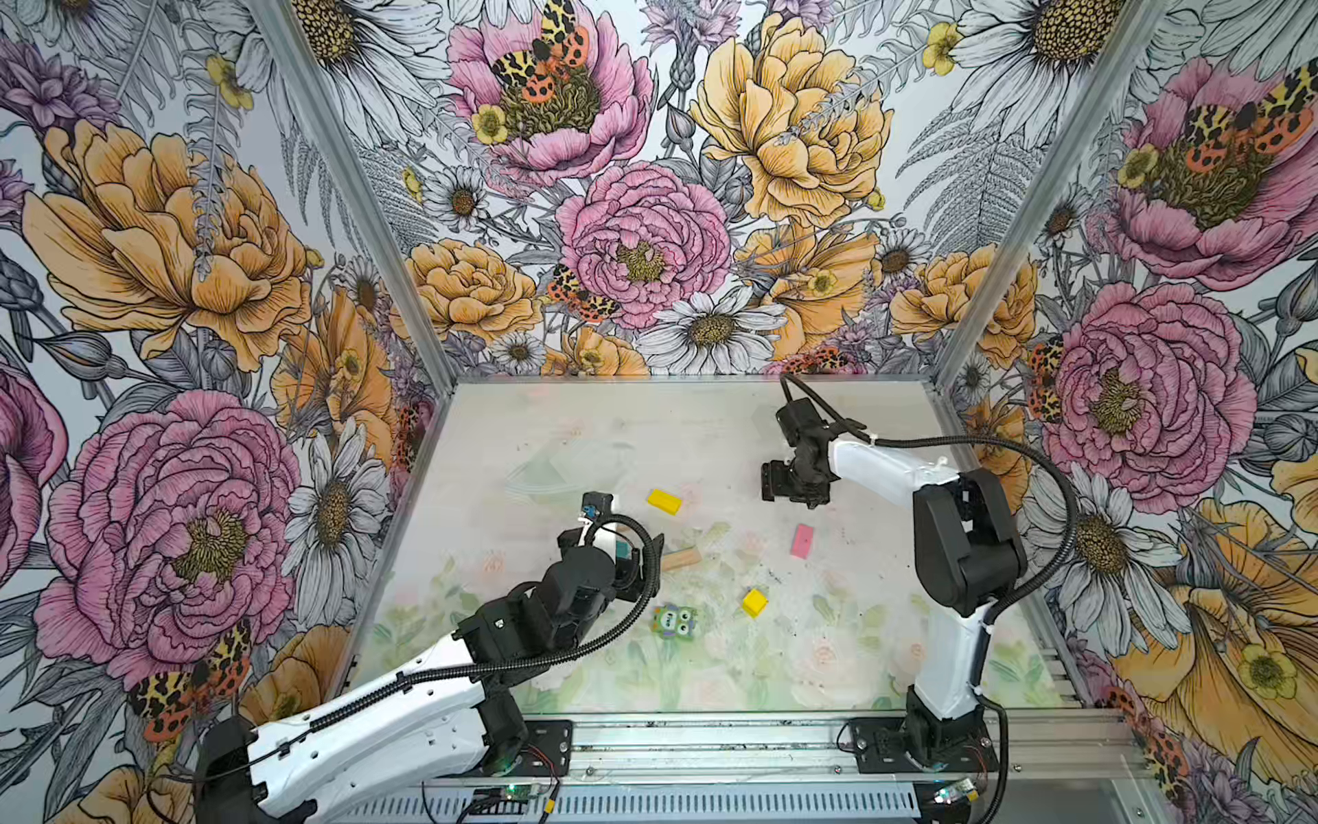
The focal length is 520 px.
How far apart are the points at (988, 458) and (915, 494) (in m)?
0.699
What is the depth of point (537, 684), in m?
0.814
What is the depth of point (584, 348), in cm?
121.4
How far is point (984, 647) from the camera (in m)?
0.577
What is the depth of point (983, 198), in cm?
95.2
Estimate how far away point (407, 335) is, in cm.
111.1
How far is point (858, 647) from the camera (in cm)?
85.2
